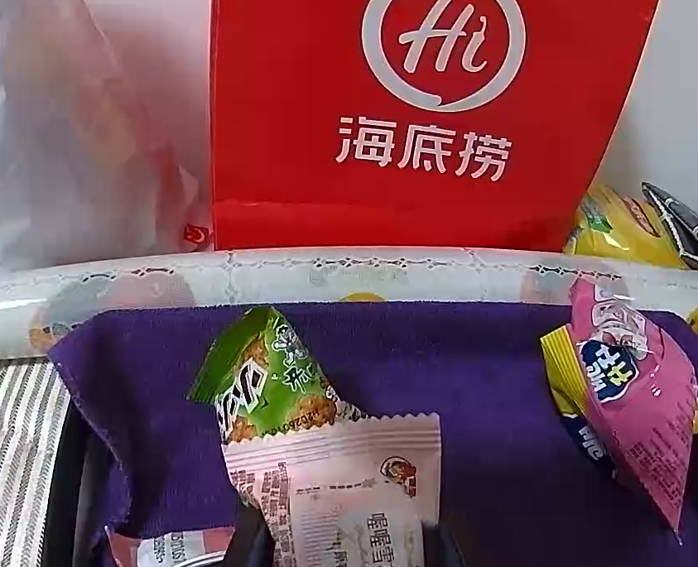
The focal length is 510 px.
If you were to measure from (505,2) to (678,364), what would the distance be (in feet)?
0.621

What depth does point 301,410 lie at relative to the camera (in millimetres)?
164

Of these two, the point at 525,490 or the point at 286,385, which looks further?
the point at 525,490

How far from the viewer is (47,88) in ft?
0.632

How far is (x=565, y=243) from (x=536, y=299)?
0.085 metres

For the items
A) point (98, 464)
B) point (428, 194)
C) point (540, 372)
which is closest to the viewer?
point (98, 464)

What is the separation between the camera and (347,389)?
0.223 m

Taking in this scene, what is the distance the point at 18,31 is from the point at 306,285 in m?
0.182

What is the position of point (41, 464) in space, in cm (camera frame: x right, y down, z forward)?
(-13.3, 7.1, 17.9)

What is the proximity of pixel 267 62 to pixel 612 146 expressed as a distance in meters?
0.337

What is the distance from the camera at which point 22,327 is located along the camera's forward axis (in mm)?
202

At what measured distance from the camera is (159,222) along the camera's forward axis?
0.932 feet

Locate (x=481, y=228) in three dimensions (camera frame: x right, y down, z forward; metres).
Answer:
(0.078, -0.035, 0.297)

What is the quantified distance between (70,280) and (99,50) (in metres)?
0.129

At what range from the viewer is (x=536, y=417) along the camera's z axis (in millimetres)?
226

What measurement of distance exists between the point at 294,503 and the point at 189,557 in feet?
0.119

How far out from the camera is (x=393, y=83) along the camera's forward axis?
0.245 m

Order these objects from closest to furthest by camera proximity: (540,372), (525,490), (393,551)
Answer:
(393,551), (525,490), (540,372)

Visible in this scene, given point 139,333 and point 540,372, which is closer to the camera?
point 139,333

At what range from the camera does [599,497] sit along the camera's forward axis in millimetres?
190

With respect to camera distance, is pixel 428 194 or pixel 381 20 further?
pixel 428 194

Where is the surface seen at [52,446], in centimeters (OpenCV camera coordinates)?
(-13.1, 6.5, 18.8)

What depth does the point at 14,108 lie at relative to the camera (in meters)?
0.180
